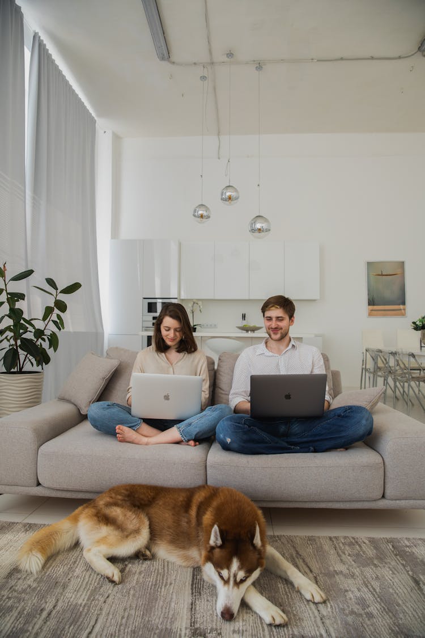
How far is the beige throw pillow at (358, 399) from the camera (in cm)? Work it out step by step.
Endpoints: (331, 403), (380, 399)
Physical size ≈ 26.2 cm
Size in pixels = √((380 - 331)² + (403 - 399)²) = 49 px
Focal length ≈ 430 px
Distance from the camera = focal length · physical size / size in pixels = 430 · 26.2 / 49 = 229.9 cm
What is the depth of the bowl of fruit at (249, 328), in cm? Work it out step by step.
Endpoints: (236, 326), (259, 330)
Physical size ≈ 32.6 cm
Size in pixels = √((259 - 236)² + (330 - 326)²) = 23 px
Distance from the camera = focal length · physical size / size in pixels = 430 · 32.6 / 23 = 609.5 cm
